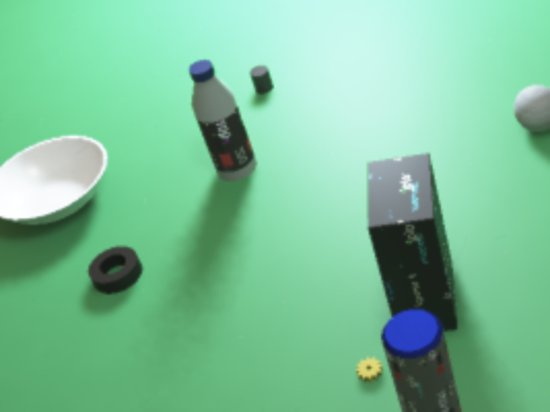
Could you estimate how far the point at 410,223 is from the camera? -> 92.0 cm.
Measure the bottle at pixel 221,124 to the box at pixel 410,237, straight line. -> 37.7 cm.
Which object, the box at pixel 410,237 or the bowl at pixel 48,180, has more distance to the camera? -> The bowl.
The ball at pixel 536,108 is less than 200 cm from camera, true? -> Yes.
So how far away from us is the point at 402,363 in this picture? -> 84.5 cm.
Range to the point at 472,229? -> 111.3 cm.
